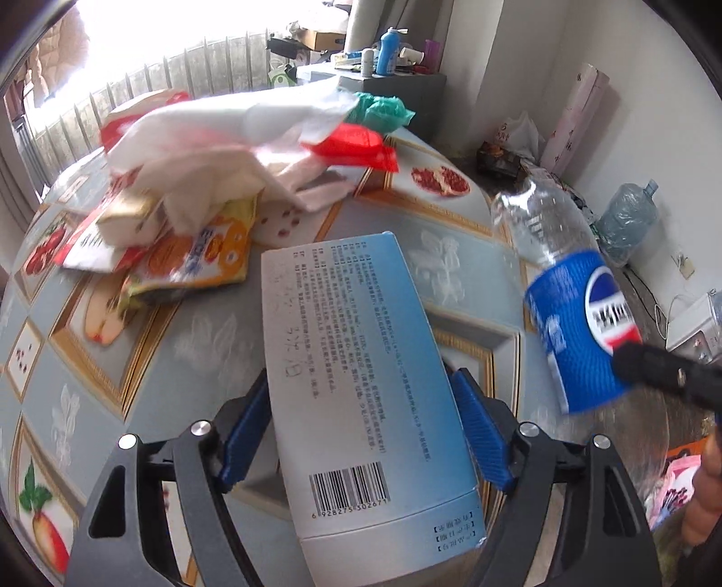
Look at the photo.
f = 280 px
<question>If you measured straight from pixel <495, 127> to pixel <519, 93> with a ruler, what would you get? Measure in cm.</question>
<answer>Around 25.1 centimetres.</answer>
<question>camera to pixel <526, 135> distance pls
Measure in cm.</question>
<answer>Depth: 105.3 centimetres.</answer>
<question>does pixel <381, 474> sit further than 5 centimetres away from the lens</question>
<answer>Yes.</answer>
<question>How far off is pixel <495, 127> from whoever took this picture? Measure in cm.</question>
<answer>It's 107.0 centimetres away.</answer>
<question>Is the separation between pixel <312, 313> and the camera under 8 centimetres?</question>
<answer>No.</answer>
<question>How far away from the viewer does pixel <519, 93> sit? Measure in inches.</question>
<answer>Approximately 36.3 inches.</answer>
